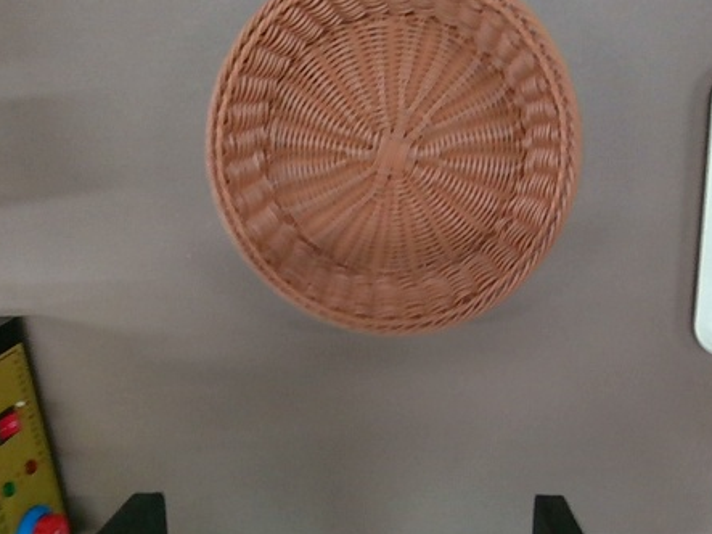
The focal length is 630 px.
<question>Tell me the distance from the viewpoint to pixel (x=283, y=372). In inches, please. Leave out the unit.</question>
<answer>24.0</answer>
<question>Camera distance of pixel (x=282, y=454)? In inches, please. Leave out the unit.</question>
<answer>25.0</answer>
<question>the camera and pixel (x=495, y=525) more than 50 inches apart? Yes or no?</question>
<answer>no</answer>
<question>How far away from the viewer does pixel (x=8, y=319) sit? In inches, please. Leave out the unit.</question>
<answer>23.6</answer>
